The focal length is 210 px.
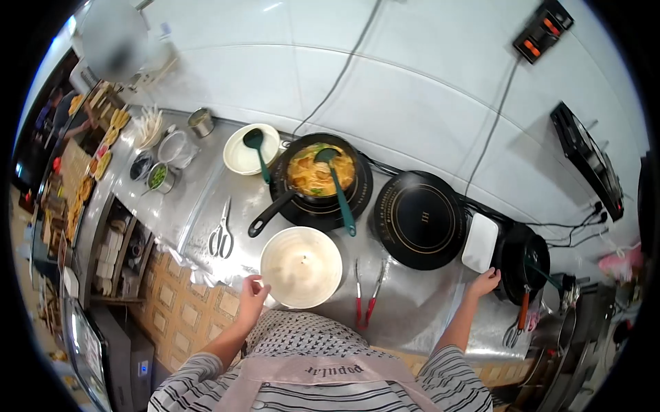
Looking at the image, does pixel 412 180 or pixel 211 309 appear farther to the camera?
pixel 211 309

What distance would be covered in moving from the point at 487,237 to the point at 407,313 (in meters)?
0.420

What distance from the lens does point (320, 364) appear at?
22.9cm

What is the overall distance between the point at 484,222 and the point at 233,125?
1139 millimetres

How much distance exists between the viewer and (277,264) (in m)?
0.599

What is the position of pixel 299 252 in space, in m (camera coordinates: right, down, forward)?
(-0.103, 0.143, 0.624)

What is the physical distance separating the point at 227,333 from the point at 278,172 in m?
0.490

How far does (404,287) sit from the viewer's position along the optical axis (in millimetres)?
617

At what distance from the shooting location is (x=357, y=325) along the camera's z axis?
0.578 meters

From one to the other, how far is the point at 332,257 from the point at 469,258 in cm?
50.1

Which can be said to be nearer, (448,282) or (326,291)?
(326,291)

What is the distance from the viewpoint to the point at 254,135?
2.443 ft

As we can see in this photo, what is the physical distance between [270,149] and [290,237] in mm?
350

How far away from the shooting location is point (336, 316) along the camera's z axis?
22.93 inches

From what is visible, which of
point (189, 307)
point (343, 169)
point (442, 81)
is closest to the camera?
point (442, 81)

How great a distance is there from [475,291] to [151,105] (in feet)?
5.517

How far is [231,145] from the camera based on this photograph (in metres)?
0.710

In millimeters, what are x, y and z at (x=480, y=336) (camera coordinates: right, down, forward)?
(569, 507, 547)

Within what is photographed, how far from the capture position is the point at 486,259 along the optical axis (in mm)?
621

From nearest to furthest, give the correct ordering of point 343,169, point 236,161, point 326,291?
point 326,291 < point 343,169 < point 236,161

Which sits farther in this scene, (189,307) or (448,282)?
(189,307)

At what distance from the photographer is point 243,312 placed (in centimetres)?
37.5

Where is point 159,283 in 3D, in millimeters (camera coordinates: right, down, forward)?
(-1494, 672, 1265)
